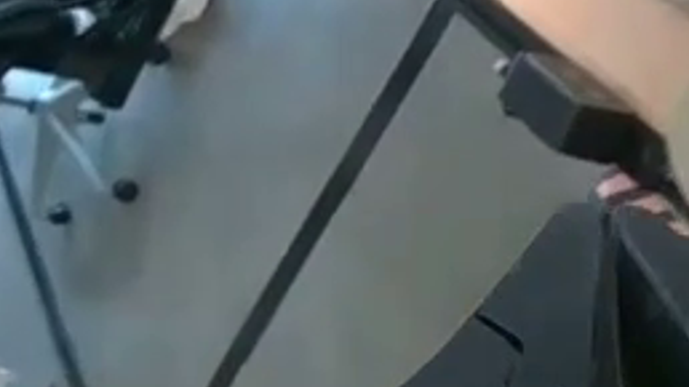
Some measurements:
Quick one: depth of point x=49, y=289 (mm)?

About 2900 mm.

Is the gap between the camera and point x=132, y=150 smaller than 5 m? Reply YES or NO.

YES

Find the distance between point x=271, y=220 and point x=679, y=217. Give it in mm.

approx 1764 mm

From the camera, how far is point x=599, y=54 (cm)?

It's 39.8 cm away.

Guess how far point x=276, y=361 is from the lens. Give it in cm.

I'd say 198.3 cm.

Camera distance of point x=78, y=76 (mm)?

Maybe 756 mm.

